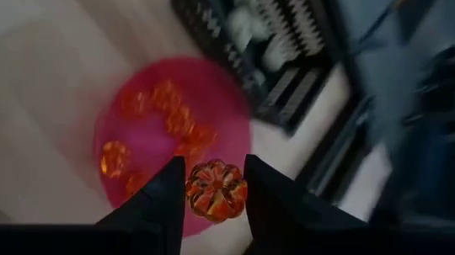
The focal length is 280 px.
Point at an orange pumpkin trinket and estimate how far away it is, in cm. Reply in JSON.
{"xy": [216, 188], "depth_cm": 9.4}
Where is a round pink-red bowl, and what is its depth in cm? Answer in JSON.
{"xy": [169, 134], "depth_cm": 21.7}
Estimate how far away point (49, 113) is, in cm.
17.3
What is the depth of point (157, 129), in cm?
21.1
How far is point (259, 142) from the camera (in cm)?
28.7
